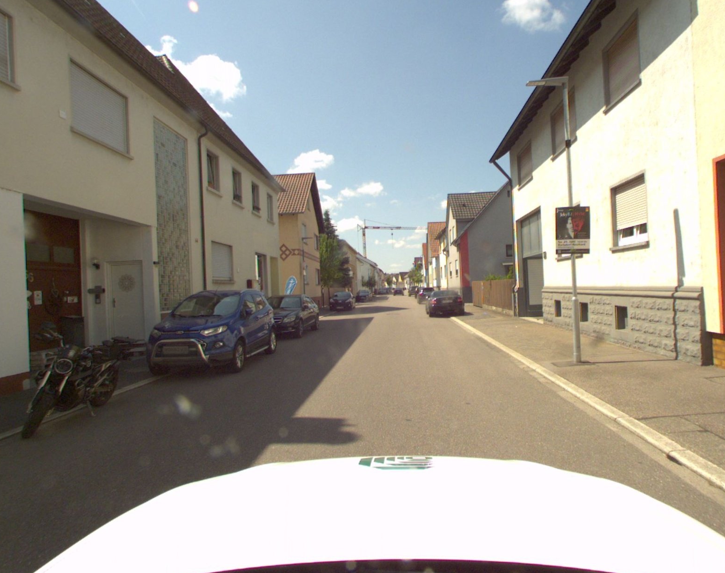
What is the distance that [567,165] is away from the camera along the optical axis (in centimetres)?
786

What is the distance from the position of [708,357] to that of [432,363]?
4.59 meters

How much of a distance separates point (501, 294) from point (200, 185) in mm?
14490

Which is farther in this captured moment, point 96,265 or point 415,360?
point 96,265

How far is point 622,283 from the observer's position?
374 inches

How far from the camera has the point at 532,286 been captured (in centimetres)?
1850

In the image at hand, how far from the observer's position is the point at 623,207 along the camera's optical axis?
9478 mm

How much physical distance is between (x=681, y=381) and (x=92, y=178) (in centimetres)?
1141

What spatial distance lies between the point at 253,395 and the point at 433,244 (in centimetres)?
5146

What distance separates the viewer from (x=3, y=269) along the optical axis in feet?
25.2

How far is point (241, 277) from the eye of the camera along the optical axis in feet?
61.0

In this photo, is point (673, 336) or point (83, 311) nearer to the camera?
point (673, 336)

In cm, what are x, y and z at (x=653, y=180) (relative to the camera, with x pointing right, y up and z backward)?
(544, 195, -807)

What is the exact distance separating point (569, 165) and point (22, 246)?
31.6 feet

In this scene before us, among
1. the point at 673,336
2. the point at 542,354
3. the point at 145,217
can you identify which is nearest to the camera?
the point at 673,336

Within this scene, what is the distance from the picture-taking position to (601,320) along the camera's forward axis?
10.4 m

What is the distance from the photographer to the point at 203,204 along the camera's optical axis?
49.8ft

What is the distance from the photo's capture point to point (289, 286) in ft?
82.3

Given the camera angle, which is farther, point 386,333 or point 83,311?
point 386,333

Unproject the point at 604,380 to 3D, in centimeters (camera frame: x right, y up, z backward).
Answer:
(357, -136, -643)

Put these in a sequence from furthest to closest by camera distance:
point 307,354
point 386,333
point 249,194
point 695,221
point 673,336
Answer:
1. point 249,194
2. point 386,333
3. point 307,354
4. point 673,336
5. point 695,221

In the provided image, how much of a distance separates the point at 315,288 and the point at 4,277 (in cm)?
2769

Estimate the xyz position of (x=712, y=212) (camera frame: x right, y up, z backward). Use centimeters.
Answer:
(531, 111, -650)
